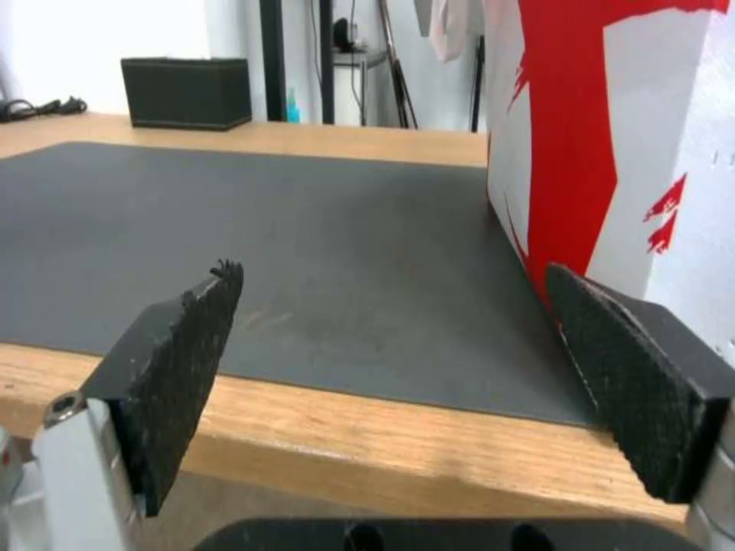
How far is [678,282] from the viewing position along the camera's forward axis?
5.99 inches

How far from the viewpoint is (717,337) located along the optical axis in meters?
0.158

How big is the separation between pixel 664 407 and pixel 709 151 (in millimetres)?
102

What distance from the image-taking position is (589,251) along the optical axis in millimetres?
176

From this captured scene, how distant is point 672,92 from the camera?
5.42 inches

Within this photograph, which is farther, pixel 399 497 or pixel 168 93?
pixel 168 93

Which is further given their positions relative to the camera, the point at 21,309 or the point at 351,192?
the point at 351,192

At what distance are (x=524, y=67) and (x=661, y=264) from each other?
11.7cm

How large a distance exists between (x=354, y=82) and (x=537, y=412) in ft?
6.050

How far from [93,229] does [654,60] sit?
0.433 metres

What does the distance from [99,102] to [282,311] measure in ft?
2.927

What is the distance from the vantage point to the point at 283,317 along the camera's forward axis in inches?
10.16

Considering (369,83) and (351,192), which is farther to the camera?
(369,83)

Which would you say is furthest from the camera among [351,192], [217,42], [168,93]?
[217,42]

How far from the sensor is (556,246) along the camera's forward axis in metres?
0.205

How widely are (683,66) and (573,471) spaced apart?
0.453 ft

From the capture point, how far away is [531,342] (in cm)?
24.5

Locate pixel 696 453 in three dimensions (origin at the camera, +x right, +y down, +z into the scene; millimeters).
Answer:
(66, 27, 75)

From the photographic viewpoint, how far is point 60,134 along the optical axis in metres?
0.678

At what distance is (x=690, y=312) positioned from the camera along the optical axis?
0.154 m

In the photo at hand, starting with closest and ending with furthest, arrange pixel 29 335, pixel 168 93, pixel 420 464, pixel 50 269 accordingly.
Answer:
pixel 420 464, pixel 29 335, pixel 50 269, pixel 168 93

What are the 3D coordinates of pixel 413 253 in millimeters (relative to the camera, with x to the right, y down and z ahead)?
(40, -14, 333)

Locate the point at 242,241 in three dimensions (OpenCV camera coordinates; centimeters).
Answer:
(-11.6, -2.3, 34.3)
